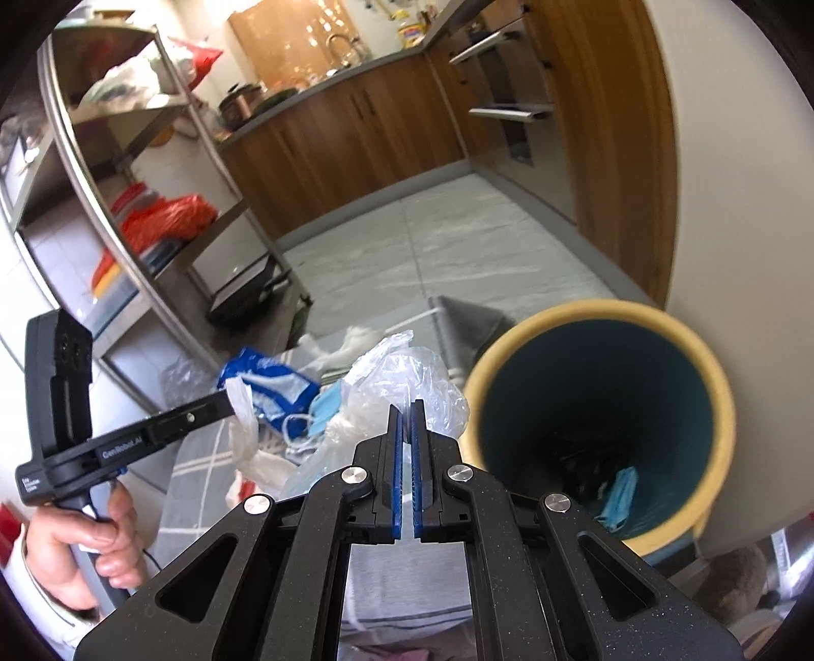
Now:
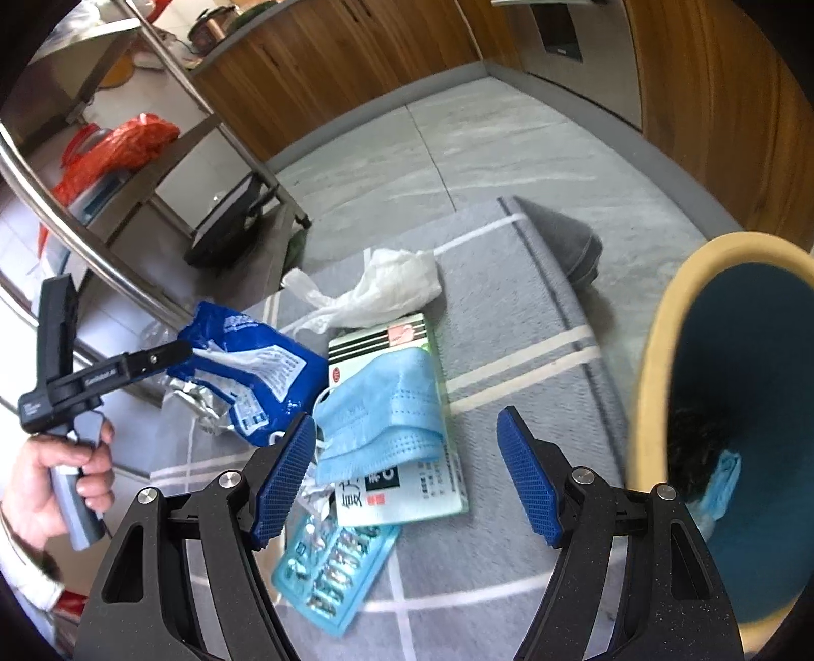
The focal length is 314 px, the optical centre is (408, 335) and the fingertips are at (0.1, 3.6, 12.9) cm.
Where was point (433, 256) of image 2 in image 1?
[384, 334]
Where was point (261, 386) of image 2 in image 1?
[281, 396]
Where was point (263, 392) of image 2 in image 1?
[282, 400]
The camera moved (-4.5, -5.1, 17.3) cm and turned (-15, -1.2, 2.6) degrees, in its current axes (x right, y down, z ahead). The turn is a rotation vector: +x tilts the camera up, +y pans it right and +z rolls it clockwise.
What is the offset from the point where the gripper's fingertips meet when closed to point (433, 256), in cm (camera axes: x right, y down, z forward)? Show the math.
Match in image 1: (384, 334)
Lens distortion: small
Without the rotation = (384, 334) rotated by (15, 1.2, -2.6) degrees = (388, 251)
Shift in x = 388 - 433 = -45 px
Pixels from centre = 388 - 408 = -20 px
Depth = (focal length × move right - pixels from centre × move ahead) / shift = (314 × (-4.5) - (-20) × 17.3) / (-45) = (-1413 - (-346)) / (-45) = -1067 / (-45) = 23.7 cm
Right of the camera ≈ 2.0 cm
Down from the camera ≈ -6.1 cm
Offset = (right, down, depth) - fingertips = (2.0, -6.1, 23.7) - (0.1, 3.6, 12.9) = (1.9, -9.7, 10.8) cm
Between the fingers? no
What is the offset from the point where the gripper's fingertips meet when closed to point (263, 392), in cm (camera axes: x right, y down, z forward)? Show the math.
Match in image 1: (282, 400)
Lens distortion: small
Without the rotation = (282, 400) rotated by (15, 1.2, -2.6) degrees = (293, 322)
Shift in y = 322 - 392 = -70 px
Pixels from centre = 322 - 335 = -13 px
Depth = (focal length × move down - pixels from centre × move ahead) / shift = (314 × (-5.1) - (-13) × 17.3) / (-70) = (-1601.4 - (-224.9)) / (-70) = -1376.5 / (-70) = 19.7 cm
Right of the camera ≈ -9.9 cm
Down from the camera ≈ 3.9 cm
Offset = (right, down, depth) - fingertips = (-9.9, 3.9, 19.7) - (0.1, 3.6, 12.9) = (-10.0, 0.3, 6.8) cm
Between the fingers? no
